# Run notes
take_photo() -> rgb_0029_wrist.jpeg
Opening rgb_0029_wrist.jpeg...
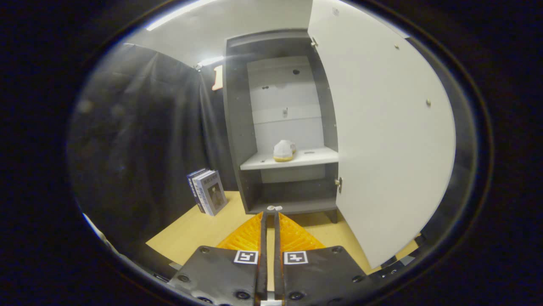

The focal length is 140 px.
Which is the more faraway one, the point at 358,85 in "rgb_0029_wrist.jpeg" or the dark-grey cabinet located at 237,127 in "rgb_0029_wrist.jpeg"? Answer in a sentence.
That's the dark-grey cabinet located at 237,127 in "rgb_0029_wrist.jpeg".
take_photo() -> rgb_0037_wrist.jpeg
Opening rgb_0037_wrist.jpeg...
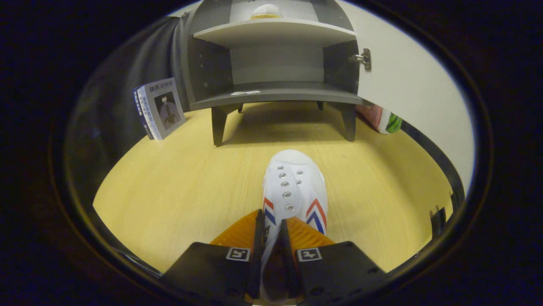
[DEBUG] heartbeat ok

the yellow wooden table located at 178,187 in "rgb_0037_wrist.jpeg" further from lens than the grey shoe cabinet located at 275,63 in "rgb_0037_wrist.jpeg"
nope
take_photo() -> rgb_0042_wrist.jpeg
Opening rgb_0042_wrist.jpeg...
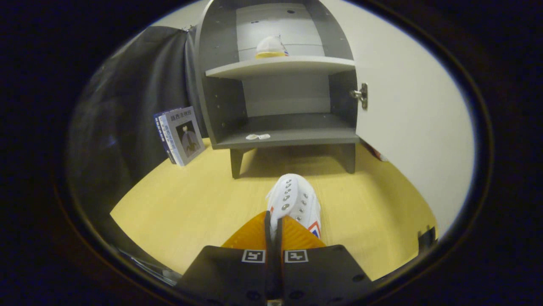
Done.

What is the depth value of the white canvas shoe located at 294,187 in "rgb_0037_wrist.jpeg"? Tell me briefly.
14.9 centimetres.
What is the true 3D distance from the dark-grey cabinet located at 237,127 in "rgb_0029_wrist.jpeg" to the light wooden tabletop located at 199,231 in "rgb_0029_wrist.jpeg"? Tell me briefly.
Best guess: 54.3 centimetres.
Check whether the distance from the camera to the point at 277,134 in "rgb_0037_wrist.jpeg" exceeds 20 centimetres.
yep
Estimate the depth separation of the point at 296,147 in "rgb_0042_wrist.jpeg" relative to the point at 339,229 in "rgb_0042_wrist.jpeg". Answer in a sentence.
Depth difference is 29.2 centimetres.
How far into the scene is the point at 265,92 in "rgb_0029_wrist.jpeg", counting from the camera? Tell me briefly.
Approximately 64.1 centimetres.
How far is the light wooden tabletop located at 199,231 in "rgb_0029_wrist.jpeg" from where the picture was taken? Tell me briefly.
About 47.4 centimetres from the camera.
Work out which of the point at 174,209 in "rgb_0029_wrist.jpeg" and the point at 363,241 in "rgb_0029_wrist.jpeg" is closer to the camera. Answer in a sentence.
The point at 363,241 in "rgb_0029_wrist.jpeg" is the nearer one.
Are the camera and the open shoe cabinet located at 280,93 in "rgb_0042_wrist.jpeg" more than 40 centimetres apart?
yep
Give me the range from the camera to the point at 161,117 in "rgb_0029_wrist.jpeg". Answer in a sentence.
It's about 59.6 centimetres away.
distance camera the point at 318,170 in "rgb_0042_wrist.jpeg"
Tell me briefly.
About 35.0 centimetres.
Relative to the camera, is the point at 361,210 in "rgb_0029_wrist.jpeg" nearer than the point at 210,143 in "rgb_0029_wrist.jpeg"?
yep
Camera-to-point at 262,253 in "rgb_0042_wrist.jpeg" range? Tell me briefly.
6.6 centimetres.
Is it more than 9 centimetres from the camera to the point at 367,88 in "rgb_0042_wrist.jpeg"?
yep
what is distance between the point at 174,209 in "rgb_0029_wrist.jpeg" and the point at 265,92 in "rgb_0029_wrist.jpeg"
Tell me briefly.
Straight line: 92.9 centimetres.
